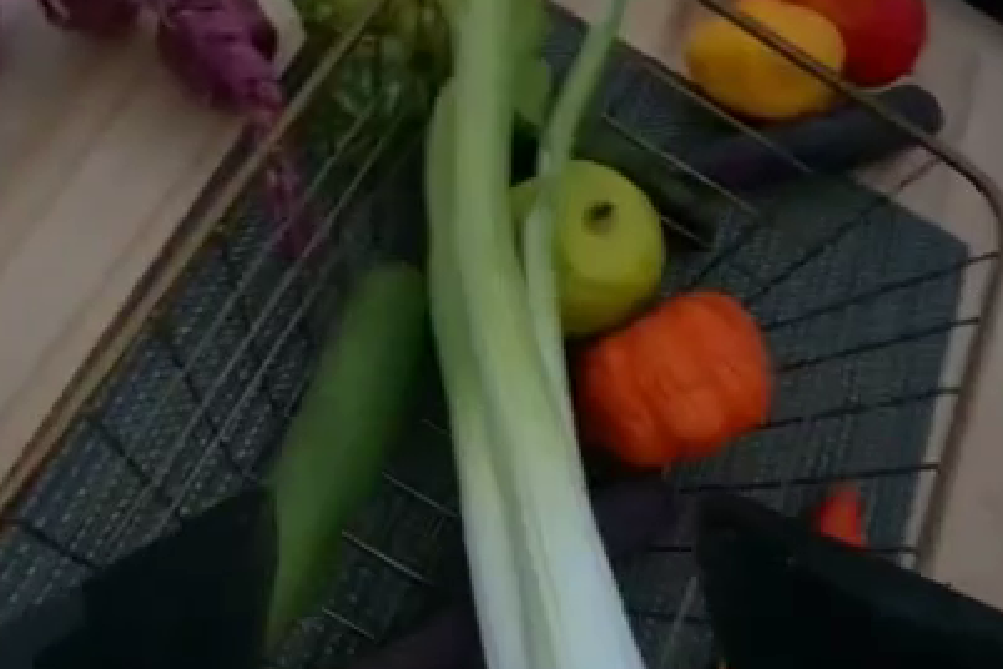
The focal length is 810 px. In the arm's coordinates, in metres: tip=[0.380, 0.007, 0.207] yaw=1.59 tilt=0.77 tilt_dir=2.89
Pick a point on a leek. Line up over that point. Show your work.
Leek: at (535, 512)
Where the gripper would land: (316, 653)
Gap right in the picture ≈ 0.053 m
Gap up in the picture ≈ 0.035 m
Picture right, in the arm's axes = (cos(yaw), sin(yaw)) = (cos(1.59), sin(1.59)) = (-0.019, 1.000)
Picture up, in the arm's axes = (-sin(yaw), cos(yaw)) = (-1.000, -0.019)
Move = gap right × picture right + gap up × picture up = 0.053 × (-0.019, 1.000) + 0.035 × (-1.000, -0.019) = (-0.036, 0.052) m
Target = tip + move = (0.380, 0.007) + (-0.036, 0.052) = (0.344, 0.059) m
Length of the move = √((-0.036)² + 0.052²) = 0.063 m
Lined up to begin with (within 0.02 m)? 0.063 ≥ 0.02, so no
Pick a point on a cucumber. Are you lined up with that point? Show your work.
Cucumber: at (348, 425)
Where the gripper would land: (316, 653)
Gap right in the picture ≈ 0.000 m
Gap up in the picture ≈ 0.071 m
Picture right, in the arm's axes = (cos(yaw), sin(yaw)) = (cos(1.59), sin(1.59)) = (-0.019, 1.000)
Picture up, in the arm's axes = (-sin(yaw), cos(yaw)) = (-1.000, -0.019)
Move = gap right × picture right + gap up × picture up = 0.000 × (-0.019, 1.000) + 0.071 × (-1.000, -0.019) = (-0.071, -0.001) m
Target = tip + move = (0.380, 0.007) + (-0.071, -0.001) = (0.309, 0.006) m
Length of the move = √((-0.071)² + (-0.001)²) = 0.071 m
Lined up (within 0.02 m)? 0.071 ≥ 0.02, so no
